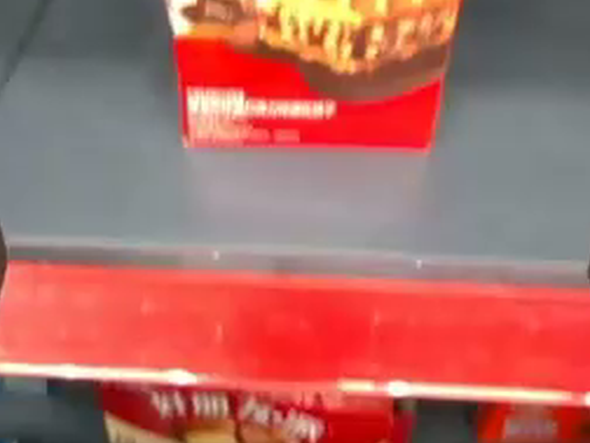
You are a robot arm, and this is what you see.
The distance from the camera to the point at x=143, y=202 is 0.270m.
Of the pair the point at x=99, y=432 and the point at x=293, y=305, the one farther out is the point at x=99, y=432.
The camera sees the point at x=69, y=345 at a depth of 0.257m.
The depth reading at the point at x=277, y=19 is 0.257m.
